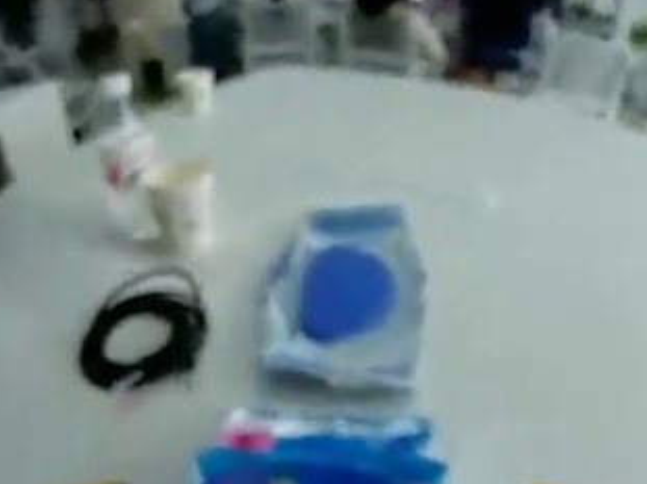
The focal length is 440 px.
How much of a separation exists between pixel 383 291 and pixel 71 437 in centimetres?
26.3

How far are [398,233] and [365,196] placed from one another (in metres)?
0.117

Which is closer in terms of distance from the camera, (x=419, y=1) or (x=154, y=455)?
(x=154, y=455)

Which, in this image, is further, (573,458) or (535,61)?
(535,61)

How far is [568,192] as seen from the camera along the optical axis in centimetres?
53.0

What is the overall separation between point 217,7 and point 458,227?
3.632m

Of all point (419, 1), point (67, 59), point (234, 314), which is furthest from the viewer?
point (67, 59)

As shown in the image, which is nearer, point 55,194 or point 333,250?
point 333,250

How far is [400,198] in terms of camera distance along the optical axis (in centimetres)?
51.2

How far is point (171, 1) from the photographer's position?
458.0cm

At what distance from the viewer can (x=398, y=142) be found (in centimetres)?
66.7

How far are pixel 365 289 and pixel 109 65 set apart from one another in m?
5.509

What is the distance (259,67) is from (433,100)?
7.724 ft

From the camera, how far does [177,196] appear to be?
1.275 feet

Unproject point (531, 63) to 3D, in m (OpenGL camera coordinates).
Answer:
(1.292, 1.165, -2.409)

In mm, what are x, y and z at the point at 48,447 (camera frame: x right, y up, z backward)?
(-195, -138, -241)

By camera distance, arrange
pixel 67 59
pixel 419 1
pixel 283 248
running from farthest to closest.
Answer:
pixel 67 59
pixel 419 1
pixel 283 248

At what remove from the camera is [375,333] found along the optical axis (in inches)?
12.43

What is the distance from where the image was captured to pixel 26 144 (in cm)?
175.6

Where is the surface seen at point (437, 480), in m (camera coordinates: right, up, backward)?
(0.057, -0.115, -0.188)

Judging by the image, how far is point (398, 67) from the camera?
8.041ft

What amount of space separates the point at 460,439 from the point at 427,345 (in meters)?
0.084

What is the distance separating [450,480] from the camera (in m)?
0.223
